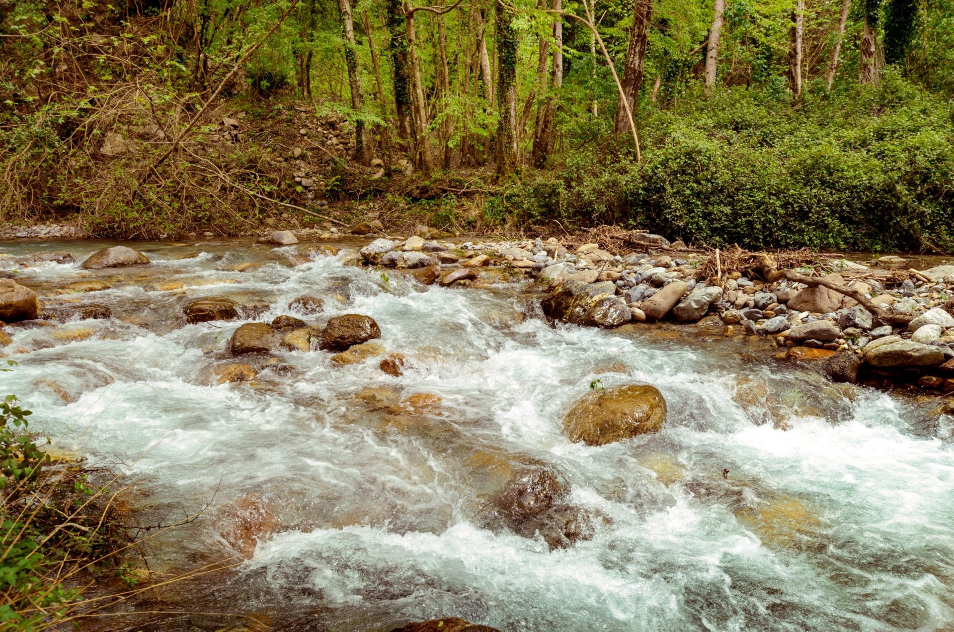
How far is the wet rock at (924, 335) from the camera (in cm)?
581.2
